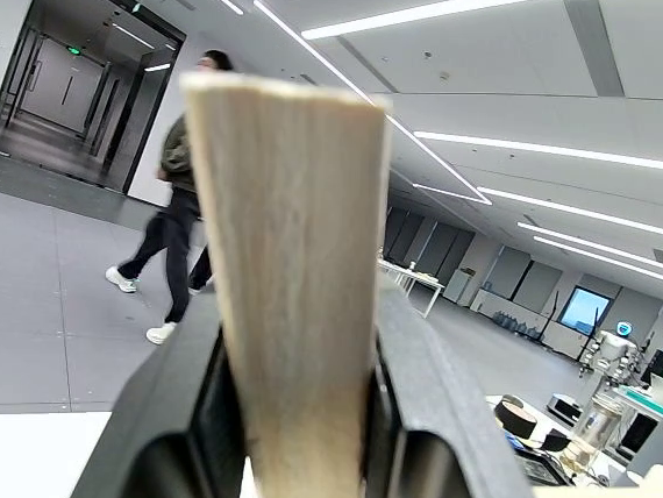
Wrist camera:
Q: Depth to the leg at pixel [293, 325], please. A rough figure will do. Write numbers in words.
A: sixty millimetres
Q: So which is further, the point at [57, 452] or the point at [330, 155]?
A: the point at [57, 452]
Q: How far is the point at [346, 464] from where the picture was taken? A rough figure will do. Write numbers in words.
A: sixty-nine millimetres
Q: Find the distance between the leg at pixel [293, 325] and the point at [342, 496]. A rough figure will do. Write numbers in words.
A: forty-two millimetres
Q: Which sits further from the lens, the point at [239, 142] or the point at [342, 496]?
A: the point at [342, 496]
